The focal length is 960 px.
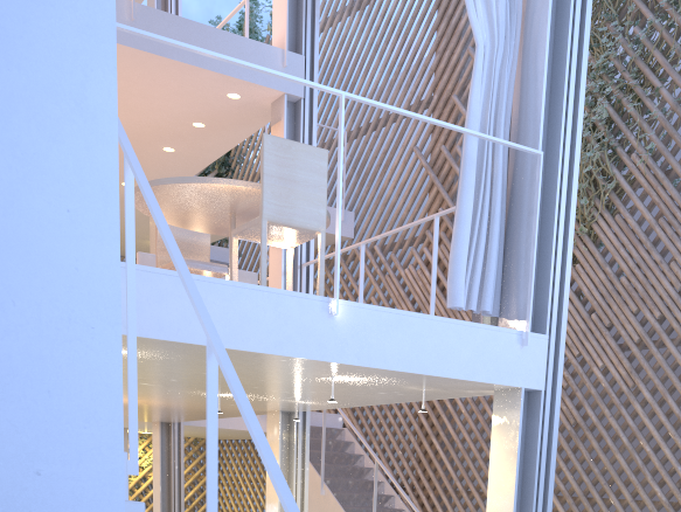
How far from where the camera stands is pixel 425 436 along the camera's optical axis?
254 inches

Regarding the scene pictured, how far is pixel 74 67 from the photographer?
0.66 m

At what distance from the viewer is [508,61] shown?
3382 mm

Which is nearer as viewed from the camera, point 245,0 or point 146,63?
point 146,63

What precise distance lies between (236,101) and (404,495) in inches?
79.7

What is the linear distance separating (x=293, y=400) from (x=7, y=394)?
3555mm

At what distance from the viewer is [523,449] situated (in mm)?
3161

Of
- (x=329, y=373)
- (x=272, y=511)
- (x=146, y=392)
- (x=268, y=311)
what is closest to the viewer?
(x=268, y=311)

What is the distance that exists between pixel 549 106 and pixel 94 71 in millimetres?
2832

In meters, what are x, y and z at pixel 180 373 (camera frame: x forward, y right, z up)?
(3.38, -0.53, -0.36)

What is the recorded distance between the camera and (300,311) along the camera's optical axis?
2796 mm

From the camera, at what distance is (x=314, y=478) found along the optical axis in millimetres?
6308

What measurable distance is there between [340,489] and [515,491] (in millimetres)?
3437

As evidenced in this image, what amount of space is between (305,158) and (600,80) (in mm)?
2941

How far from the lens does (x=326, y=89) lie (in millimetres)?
2903

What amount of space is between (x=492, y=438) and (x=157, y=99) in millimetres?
2677

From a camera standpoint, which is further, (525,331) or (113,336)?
(525,331)

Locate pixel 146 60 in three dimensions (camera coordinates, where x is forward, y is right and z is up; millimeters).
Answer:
(4813, -778, 707)

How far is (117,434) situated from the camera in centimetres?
63

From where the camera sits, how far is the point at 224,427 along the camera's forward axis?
22.0ft

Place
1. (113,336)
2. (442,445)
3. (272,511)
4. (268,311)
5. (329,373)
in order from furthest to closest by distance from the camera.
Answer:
1. (442,445)
2. (272,511)
3. (329,373)
4. (268,311)
5. (113,336)

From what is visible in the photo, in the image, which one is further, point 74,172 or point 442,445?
point 442,445

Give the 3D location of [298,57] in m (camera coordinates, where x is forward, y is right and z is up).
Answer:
(5.06, -0.17, 0.77)
